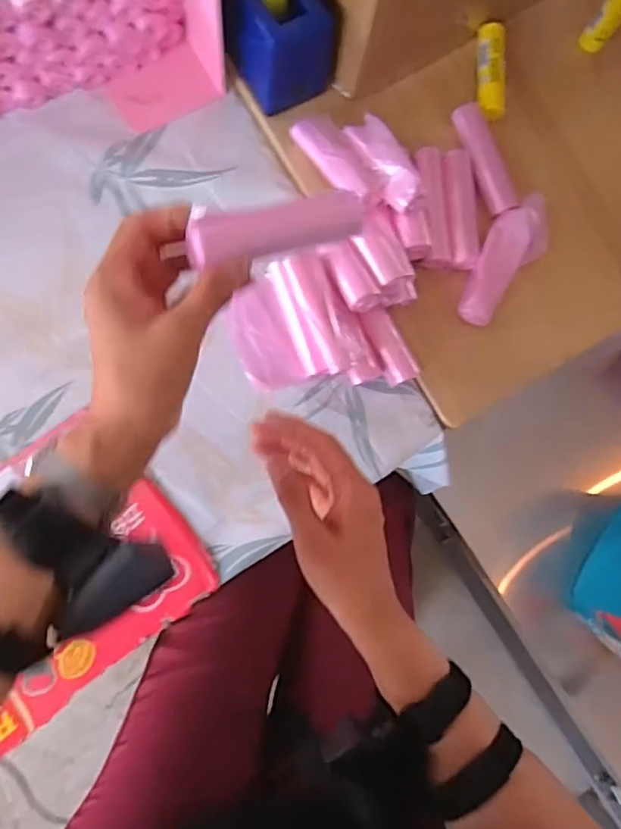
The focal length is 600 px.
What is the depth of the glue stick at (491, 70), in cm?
63.3
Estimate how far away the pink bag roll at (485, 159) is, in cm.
62.4
